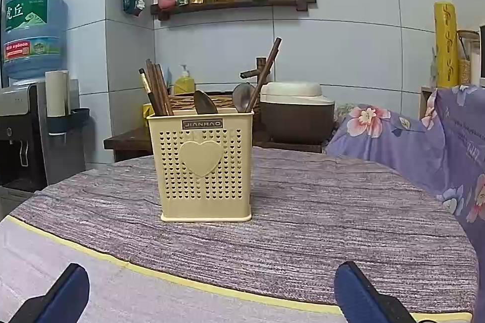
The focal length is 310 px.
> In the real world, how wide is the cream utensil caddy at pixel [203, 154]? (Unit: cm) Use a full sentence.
From the image, the width of the cream utensil caddy at pixel [203, 154] is estimated at 13.2 centimeters.
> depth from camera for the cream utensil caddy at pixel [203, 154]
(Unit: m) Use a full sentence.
In this image, the depth of the cream utensil caddy at pixel [203, 154] is roughly 0.408 meters.
